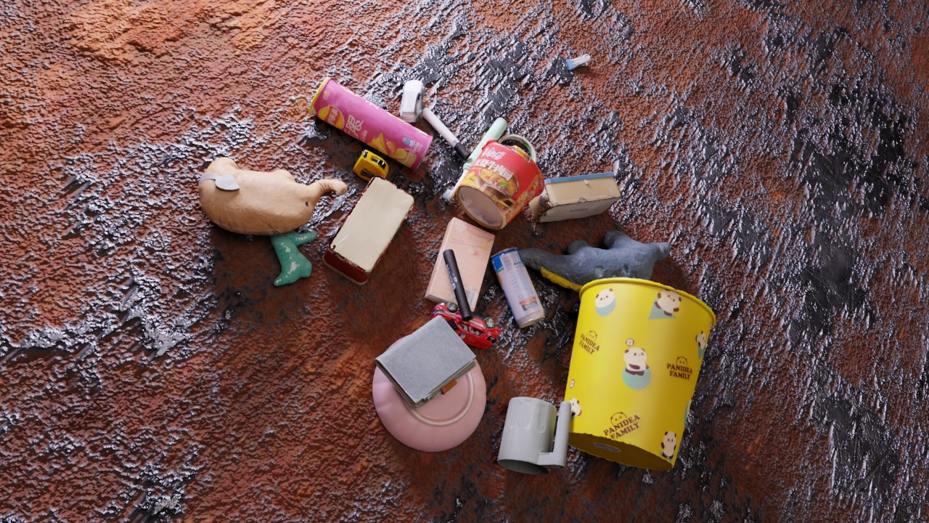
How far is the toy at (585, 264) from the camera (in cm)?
125.0
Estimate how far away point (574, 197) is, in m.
1.24
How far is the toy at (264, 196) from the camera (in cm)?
104.6
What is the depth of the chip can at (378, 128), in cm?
116.7
